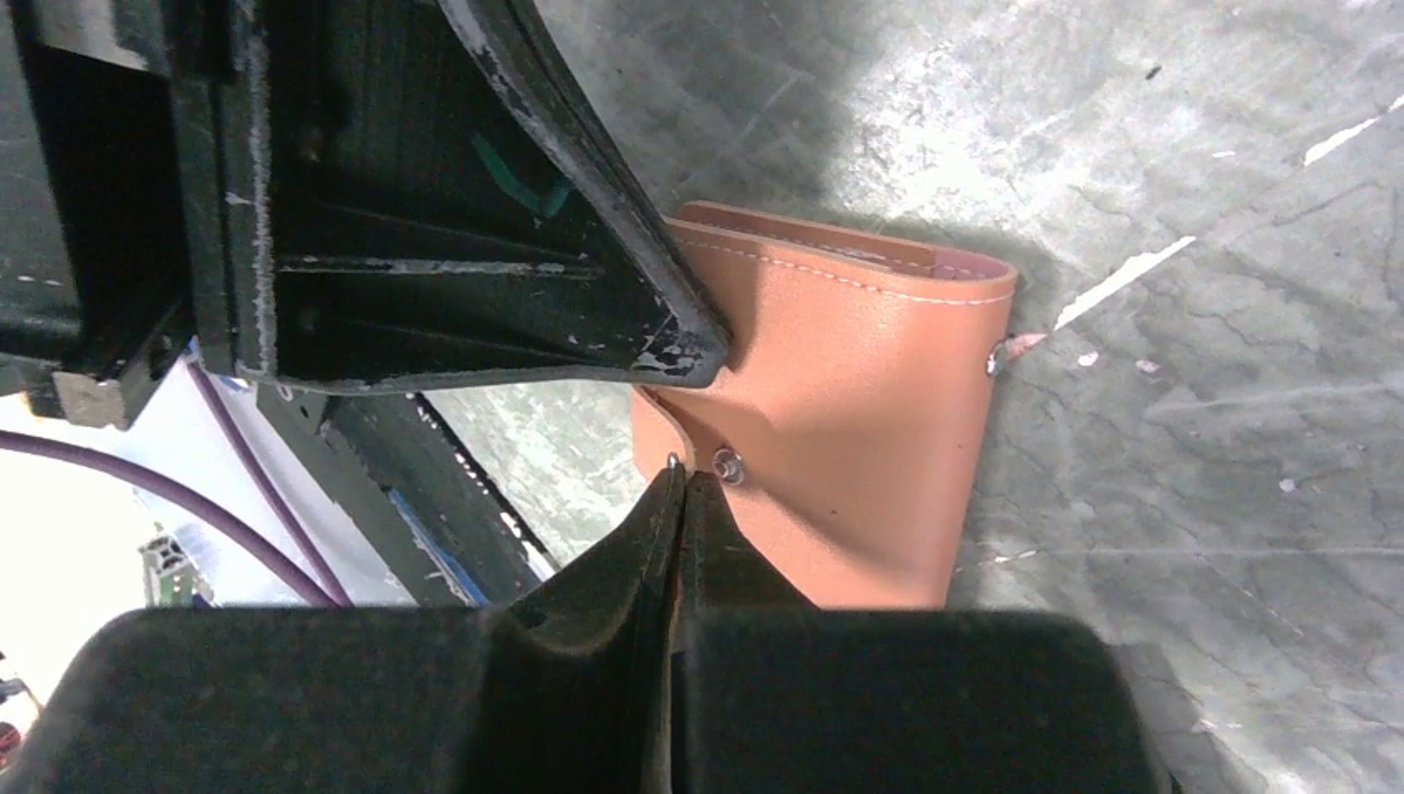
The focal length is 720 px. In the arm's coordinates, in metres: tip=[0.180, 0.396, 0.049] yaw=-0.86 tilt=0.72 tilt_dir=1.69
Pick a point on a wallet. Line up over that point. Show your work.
Wallet: at (831, 429)
Spot straight below the gripper: (731, 450)
Offset right in the picture ≈ 0.024 m
Offset up in the picture ≈ 0.014 m
Picture right, in the arm's axes = (cos(yaw), sin(yaw)) = (cos(-0.86), sin(-0.86)) = (0.652, -0.758)
Picture up, in the arm's axes = (-sin(yaw), cos(yaw)) = (0.758, 0.652)
Move = offset right × picture right + offset up × picture up = 0.024 × (0.652, -0.758) + 0.014 × (0.758, 0.652) = (0.026, -0.009) m
Target = tip + move = (0.180, 0.396) + (0.026, -0.009) = (0.206, 0.387) m
Length of the move = √(0.026² + (-0.009)²) = 0.028 m
Lined up to begin with (within 0.02 m)? 0.028 ≥ 0.02, so no
